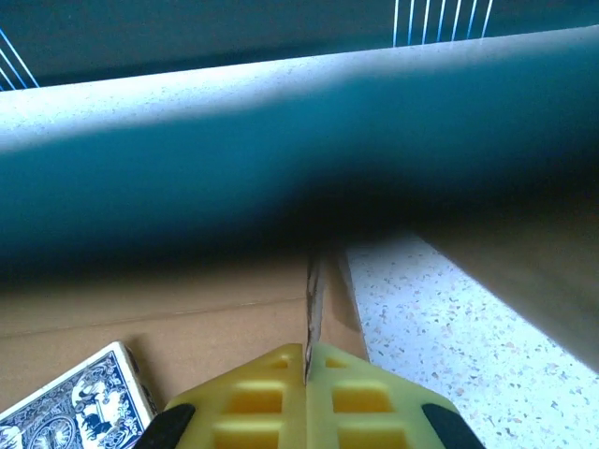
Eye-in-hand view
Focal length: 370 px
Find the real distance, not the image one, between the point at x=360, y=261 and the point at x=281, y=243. approximately 60mm
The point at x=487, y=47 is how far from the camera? approximately 424mm
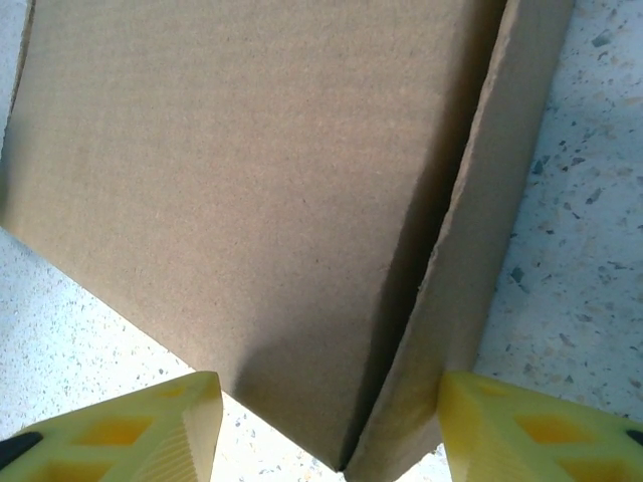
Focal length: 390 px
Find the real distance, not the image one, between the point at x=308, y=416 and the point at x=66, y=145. approximately 170mm
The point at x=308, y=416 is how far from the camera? approximately 84mm
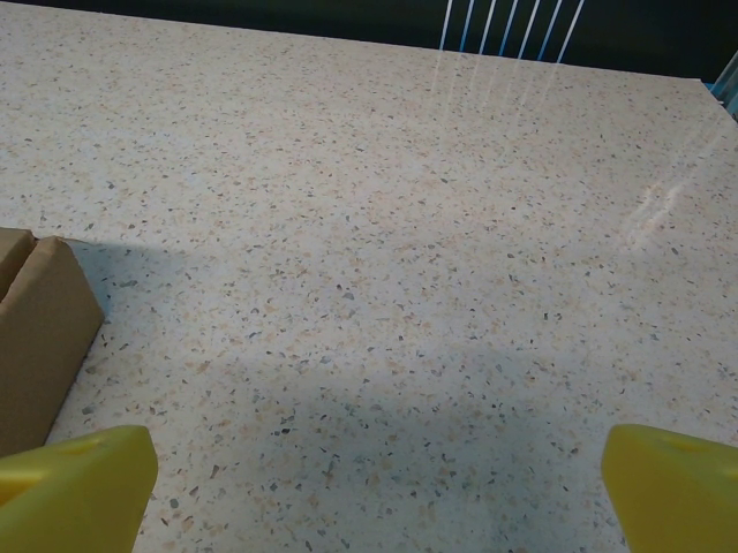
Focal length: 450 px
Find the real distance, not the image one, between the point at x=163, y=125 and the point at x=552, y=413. approximately 278mm
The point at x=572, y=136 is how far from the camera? approximately 321mm
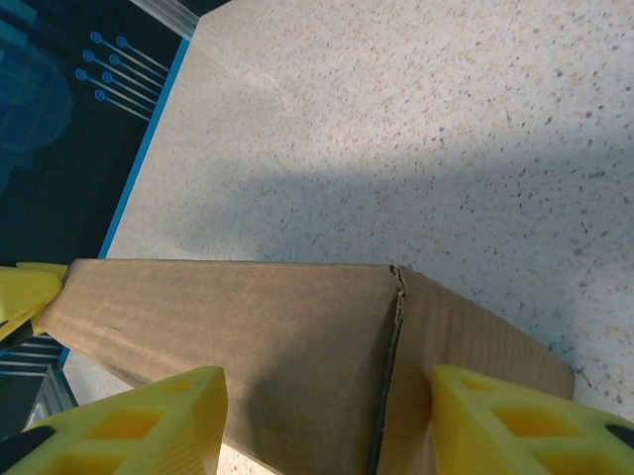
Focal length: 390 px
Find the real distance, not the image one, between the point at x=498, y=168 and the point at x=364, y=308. approximately 197mm
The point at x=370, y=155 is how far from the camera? approximately 327mm
